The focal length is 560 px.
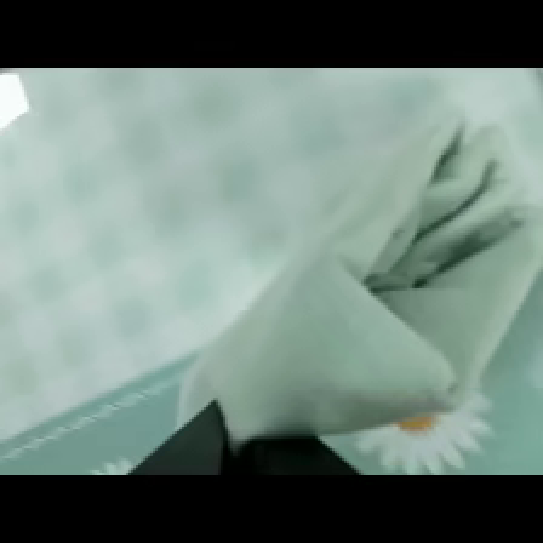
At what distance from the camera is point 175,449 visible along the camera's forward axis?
0.14 meters
